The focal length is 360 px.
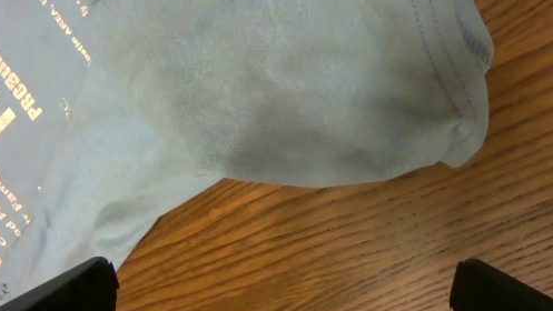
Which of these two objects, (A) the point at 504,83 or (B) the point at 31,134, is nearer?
(A) the point at 504,83

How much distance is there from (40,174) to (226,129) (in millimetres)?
152

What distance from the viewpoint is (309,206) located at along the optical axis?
0.653ft

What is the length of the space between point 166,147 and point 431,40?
0.154 meters

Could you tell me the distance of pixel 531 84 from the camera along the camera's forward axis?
150 millimetres

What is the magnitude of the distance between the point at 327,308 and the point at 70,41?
22.1 cm

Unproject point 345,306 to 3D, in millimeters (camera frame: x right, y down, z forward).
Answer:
(40, 88, 211)

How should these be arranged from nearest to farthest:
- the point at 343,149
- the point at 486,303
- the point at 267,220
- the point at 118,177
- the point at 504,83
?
1. the point at 486,303
2. the point at 504,83
3. the point at 343,149
4. the point at 267,220
5. the point at 118,177

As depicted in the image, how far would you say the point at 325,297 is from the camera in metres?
0.213

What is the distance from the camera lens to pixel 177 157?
0.216m

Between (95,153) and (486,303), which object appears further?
(95,153)

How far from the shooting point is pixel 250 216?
0.213 metres

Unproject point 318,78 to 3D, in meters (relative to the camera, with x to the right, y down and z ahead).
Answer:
(0.021, -0.038, 0.177)

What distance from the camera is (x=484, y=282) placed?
81 mm

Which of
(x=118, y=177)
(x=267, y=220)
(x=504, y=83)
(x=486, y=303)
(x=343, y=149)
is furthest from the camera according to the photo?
(x=118, y=177)

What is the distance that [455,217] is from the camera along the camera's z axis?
17.6 cm

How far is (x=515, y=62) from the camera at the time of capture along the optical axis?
0.489 ft

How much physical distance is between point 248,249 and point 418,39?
0.488 ft

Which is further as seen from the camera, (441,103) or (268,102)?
(268,102)

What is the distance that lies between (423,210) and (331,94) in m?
0.074

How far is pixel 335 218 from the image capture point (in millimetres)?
196

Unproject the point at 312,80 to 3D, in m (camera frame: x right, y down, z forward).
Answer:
(0.018, -0.037, 0.178)
